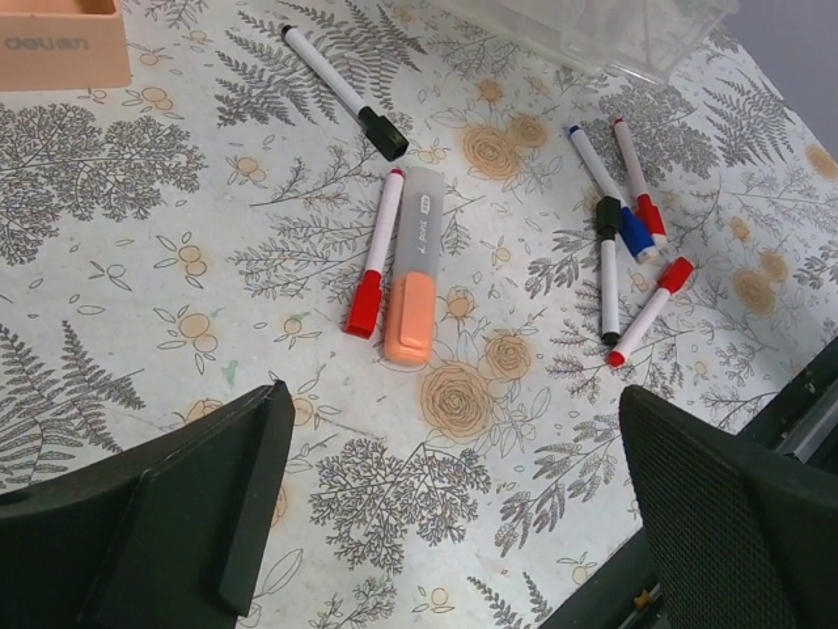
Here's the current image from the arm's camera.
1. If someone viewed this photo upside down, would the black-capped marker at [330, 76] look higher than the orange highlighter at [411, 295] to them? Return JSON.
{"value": "no"}
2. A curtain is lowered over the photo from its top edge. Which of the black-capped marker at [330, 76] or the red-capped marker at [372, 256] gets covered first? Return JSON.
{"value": "the black-capped marker"}
